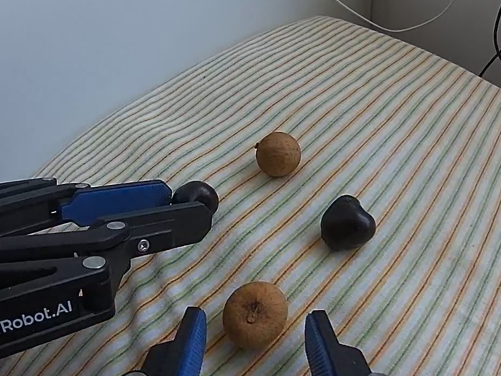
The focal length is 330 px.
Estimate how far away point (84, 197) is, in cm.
14.1
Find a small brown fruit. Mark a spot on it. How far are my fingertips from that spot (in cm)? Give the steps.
Where the fingertips would meet: at (253, 328), depth ≈ 12.9 cm
Small brown fruit: at (256, 308), depth ≈ 12.0 cm
Forward = object depth − fingertip depth = 12.0 − 12.9 = -0.9 cm
Right of the fingertips ≈ 0.1 cm
Down from the fingertips ≈ -1.0 cm
Total distance = √(forward² + right² + down²) = √((-0.9)² + 0.1² + (-1.0)²) = 1.3 cm
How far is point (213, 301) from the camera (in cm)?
14.4
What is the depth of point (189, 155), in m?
0.200
